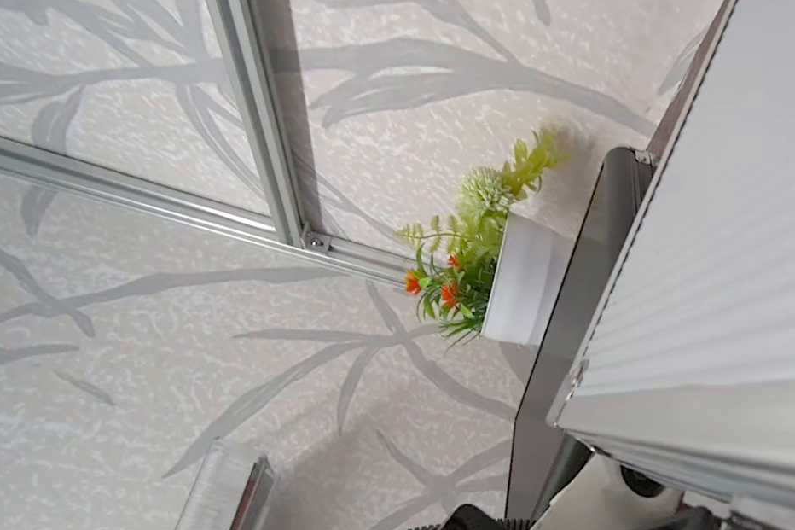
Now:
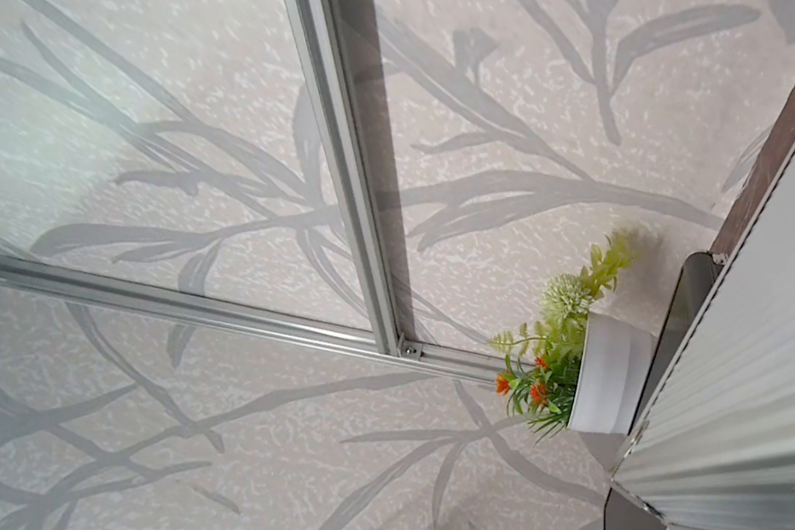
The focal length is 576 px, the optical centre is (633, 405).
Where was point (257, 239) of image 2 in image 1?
[127, 91]
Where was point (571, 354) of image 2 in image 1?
[488, 256]
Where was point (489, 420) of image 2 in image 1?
[404, 326]
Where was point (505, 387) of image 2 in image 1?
[415, 287]
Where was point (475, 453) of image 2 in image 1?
[387, 360]
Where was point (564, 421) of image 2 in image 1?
[478, 327]
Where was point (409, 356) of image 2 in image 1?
[315, 249]
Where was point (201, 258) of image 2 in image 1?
[59, 107]
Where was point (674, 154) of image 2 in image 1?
[608, 44]
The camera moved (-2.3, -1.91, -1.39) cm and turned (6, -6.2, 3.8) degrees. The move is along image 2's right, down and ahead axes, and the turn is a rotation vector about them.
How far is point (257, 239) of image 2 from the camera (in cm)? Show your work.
Same point in image 1: (127, 91)
Lens distortion: small, but non-square pixels can throw off triangulation
Depth ≈ 73.5 cm
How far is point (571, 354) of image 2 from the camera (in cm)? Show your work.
Same point in image 1: (488, 256)
Lens distortion: small, but non-square pixels can throw off triangulation
Depth ≈ 62.5 cm
